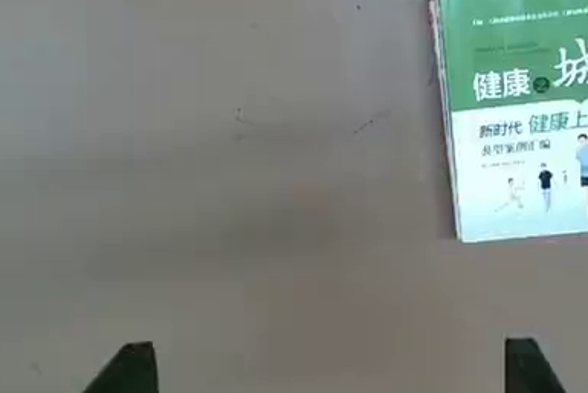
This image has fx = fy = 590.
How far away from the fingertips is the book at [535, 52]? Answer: I estimate 433mm.
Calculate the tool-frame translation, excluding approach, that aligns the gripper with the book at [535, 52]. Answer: It's 158mm to the right and 85mm up in the gripper's frame.
